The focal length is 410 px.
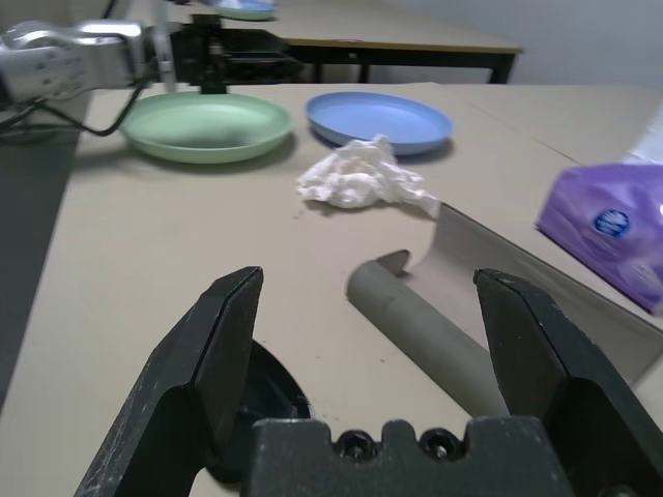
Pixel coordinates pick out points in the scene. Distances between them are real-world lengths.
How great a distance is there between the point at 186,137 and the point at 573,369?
18.12 inches

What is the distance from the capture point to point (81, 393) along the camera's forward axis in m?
0.200

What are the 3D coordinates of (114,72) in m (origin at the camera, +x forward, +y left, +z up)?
(0.358, 0.184, 0.152)

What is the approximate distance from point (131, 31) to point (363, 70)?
142.8cm

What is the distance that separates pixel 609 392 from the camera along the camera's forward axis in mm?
72

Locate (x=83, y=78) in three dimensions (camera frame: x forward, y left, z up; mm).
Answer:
(348, 206, 144)

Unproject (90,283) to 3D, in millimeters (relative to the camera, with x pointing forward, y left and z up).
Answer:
(262, 150, -24)

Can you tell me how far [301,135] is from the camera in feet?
1.670

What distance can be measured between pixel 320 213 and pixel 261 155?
0.128 m

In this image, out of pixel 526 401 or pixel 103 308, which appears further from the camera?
pixel 103 308

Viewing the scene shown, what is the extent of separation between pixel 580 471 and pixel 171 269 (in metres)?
0.258

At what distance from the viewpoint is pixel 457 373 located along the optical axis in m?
0.218

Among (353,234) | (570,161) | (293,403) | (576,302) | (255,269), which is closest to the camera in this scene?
(255,269)

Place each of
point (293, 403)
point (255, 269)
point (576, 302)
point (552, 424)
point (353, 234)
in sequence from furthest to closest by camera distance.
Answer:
point (353, 234), point (576, 302), point (293, 403), point (255, 269), point (552, 424)

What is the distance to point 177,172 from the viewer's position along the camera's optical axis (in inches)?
15.57

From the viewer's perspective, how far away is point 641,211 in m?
0.297

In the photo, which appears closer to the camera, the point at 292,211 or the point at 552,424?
the point at 552,424

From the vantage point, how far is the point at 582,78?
150.9cm

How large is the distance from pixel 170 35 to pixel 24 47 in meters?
0.110

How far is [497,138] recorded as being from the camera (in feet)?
1.894

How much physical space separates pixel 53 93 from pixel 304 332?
297 mm

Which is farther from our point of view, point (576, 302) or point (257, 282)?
point (576, 302)

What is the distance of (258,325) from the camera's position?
24.9 centimetres
